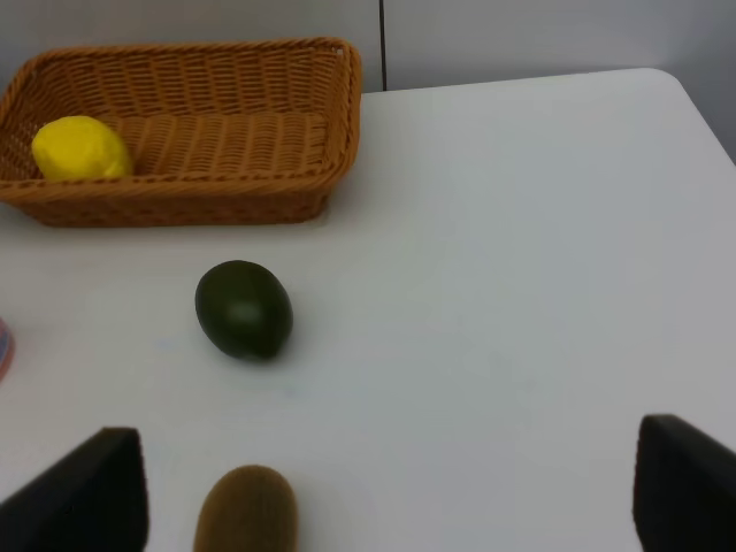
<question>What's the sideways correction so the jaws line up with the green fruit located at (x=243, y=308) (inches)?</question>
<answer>3.1 inches left</answer>
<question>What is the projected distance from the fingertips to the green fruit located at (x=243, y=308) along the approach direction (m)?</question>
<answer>0.291 metres</answer>
